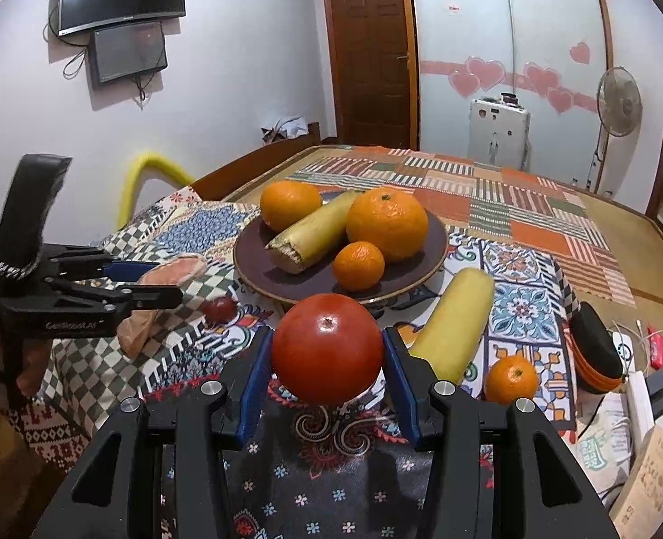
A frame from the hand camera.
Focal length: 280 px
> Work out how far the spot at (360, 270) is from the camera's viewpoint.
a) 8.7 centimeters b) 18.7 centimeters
b) 18.7 centimeters
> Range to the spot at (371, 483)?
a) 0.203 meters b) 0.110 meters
b) 0.110 meters
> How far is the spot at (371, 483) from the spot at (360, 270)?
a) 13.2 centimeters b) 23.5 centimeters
a) 13.2 centimeters
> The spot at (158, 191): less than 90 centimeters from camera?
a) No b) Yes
a) No
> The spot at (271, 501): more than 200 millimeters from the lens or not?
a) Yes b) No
b) No
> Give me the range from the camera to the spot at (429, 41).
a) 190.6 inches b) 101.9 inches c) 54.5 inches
c) 54.5 inches
